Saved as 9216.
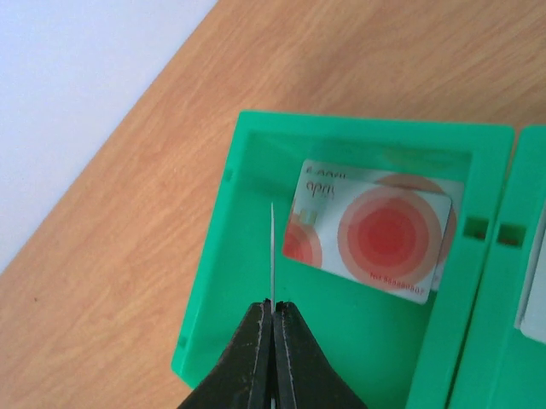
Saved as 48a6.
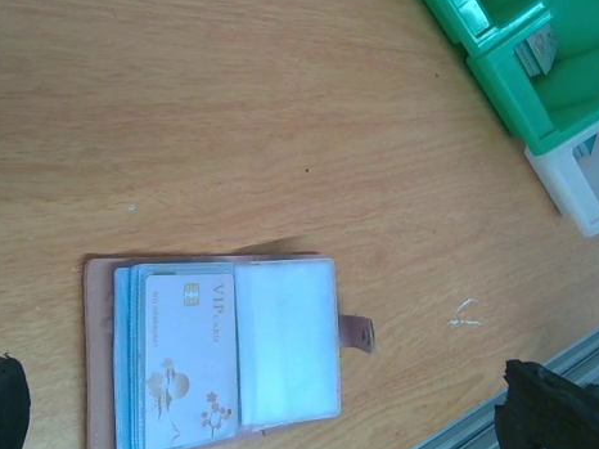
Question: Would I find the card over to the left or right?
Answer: left

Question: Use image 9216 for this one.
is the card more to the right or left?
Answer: right

